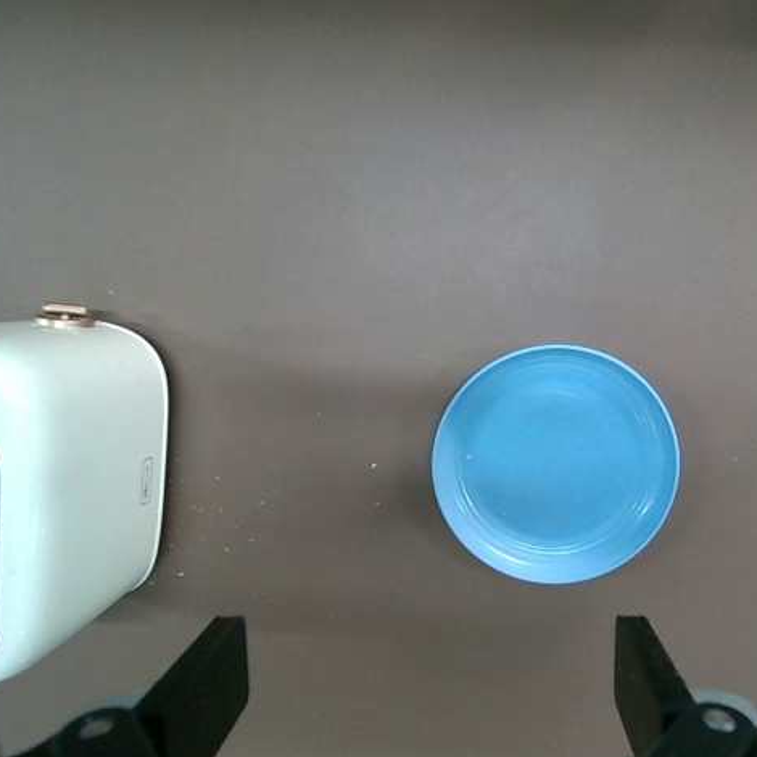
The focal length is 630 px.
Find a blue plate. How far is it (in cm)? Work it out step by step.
Position in the image: (554, 458)
Edges: (432, 463), (678, 463)
Size in pixels = 678 - 432 = 246 px
Actual size ≈ 19.9 cm
Depth = focal length × actual size / size in pixels = 630 × 19.9 / 246 = 51.0 cm
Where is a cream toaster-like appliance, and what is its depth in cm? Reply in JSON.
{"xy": [57, 393], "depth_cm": 38.0}
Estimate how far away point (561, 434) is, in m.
0.518
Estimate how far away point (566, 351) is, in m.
0.495
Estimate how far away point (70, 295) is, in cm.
51.1
